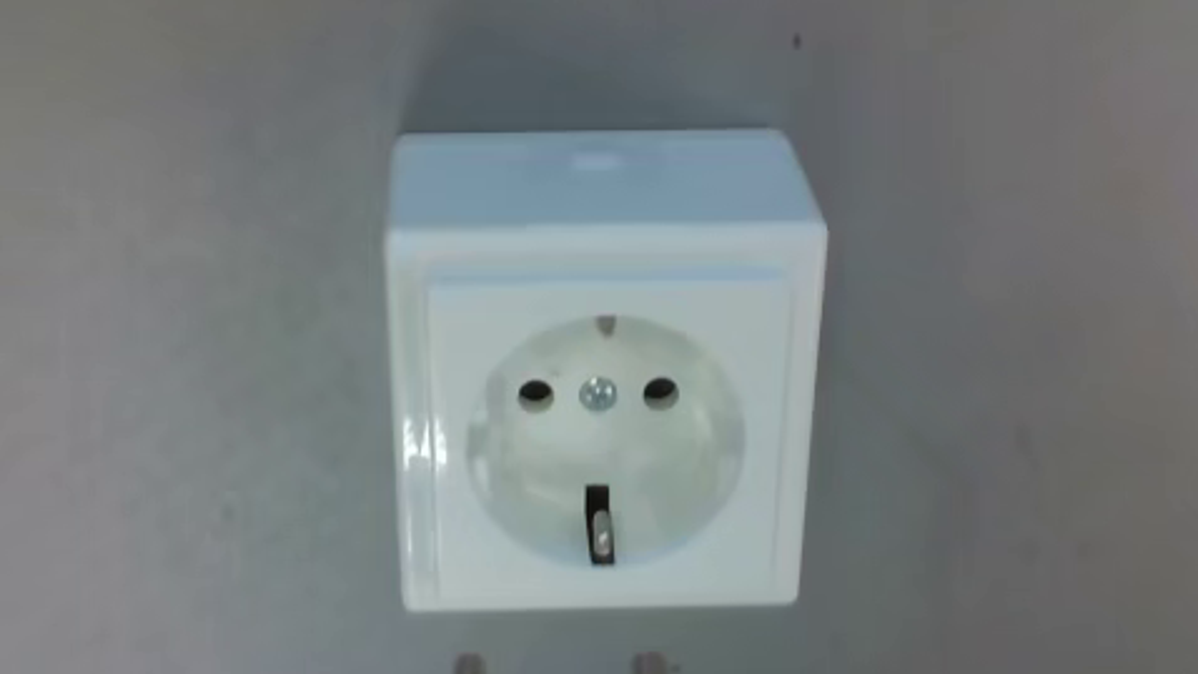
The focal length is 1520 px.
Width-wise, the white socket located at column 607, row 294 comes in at 2.3 in.
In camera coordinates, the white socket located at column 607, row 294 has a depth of 8.1 in.
